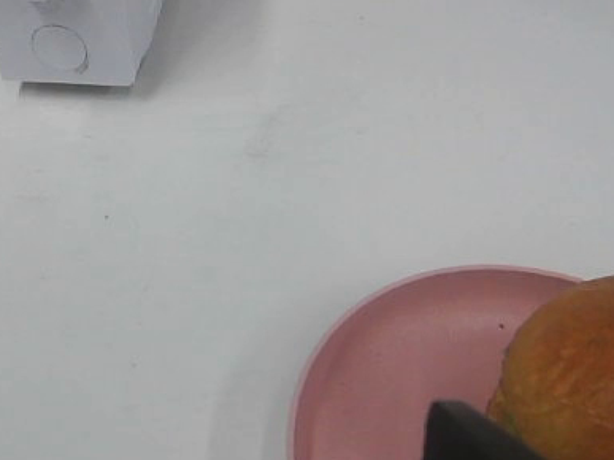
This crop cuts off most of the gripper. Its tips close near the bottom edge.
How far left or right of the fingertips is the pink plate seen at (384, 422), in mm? 93 millimetres to the right, approximately.
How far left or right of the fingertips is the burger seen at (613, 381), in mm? 150 millimetres to the right, approximately.
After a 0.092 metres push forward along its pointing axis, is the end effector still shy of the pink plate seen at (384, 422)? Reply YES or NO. YES
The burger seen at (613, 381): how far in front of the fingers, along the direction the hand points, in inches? Approximately 5 inches.
